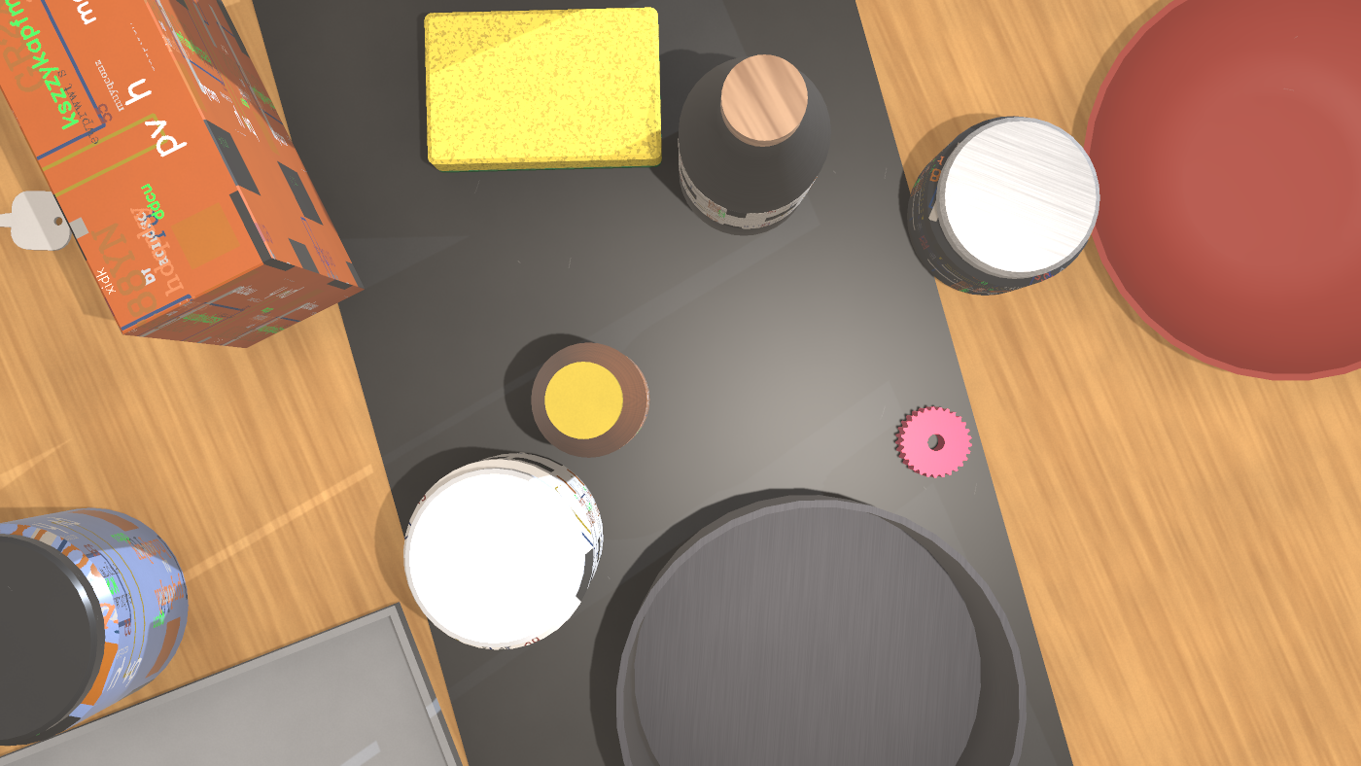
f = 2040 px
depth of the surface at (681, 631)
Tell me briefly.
Approximately 93.6 centimeters.

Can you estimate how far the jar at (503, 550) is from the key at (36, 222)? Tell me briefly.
Close to 29.6 centimeters.

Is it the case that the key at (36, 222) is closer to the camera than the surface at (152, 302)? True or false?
false

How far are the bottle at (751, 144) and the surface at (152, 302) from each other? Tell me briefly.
I get 22.1 centimeters.

